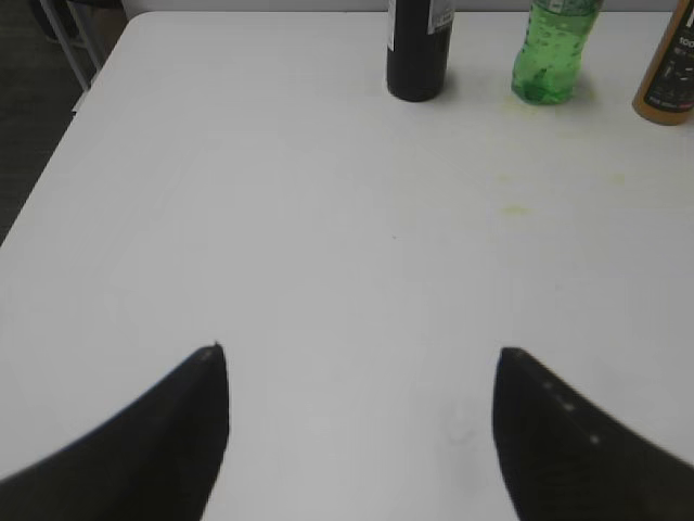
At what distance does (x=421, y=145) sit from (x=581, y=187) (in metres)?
0.15

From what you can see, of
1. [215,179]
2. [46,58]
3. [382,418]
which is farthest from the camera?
[46,58]

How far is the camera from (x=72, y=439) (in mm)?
354

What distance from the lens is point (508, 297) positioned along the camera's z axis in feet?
1.37

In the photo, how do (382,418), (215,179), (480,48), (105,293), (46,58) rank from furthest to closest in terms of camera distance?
(46,58), (480,48), (215,179), (105,293), (382,418)

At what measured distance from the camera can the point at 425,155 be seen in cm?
52.5

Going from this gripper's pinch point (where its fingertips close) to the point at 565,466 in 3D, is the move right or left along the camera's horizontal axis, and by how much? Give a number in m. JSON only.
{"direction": "right", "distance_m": 0.031}

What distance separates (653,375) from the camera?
0.38 m

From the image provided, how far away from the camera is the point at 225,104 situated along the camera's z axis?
57.9 centimetres

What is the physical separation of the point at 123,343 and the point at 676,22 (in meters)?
0.54

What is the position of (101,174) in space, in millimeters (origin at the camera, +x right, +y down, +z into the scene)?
(-238, -68, 512)

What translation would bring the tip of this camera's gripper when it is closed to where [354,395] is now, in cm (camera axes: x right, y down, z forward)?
(0.1, 7.2, 24.9)

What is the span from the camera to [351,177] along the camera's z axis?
0.51 metres

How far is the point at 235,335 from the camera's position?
1.311 feet

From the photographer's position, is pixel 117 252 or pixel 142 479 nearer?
pixel 142 479

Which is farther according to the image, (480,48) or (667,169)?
(480,48)

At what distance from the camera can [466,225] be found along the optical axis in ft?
1.53

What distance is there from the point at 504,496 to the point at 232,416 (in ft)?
0.59

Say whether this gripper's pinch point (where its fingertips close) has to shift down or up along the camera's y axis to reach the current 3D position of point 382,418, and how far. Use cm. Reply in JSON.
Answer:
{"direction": "down", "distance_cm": 8.4}

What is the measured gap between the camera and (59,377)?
15.00 inches

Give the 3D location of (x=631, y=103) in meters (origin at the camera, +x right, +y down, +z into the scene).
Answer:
(0.300, -0.151, 0.573)

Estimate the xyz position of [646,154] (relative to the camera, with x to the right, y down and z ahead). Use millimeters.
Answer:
(289, -88, 522)

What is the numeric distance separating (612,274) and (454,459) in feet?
0.67

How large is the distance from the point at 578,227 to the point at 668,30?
208 mm

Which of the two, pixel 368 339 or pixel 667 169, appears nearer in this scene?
pixel 368 339

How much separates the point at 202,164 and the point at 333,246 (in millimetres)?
167

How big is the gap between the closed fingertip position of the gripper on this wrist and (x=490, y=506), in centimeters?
25.4
